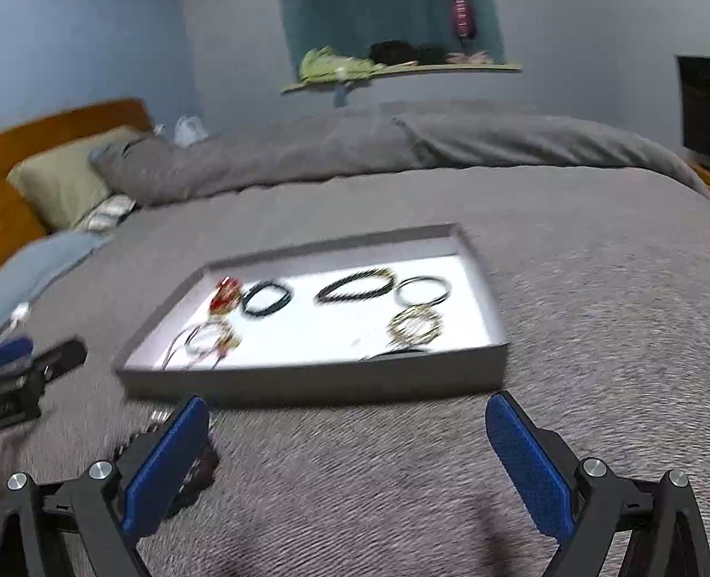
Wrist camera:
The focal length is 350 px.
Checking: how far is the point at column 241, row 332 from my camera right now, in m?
around 0.30m
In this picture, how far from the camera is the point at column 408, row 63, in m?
around 1.93m
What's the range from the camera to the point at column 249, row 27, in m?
around 1.82m
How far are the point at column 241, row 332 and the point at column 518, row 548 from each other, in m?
around 0.27m
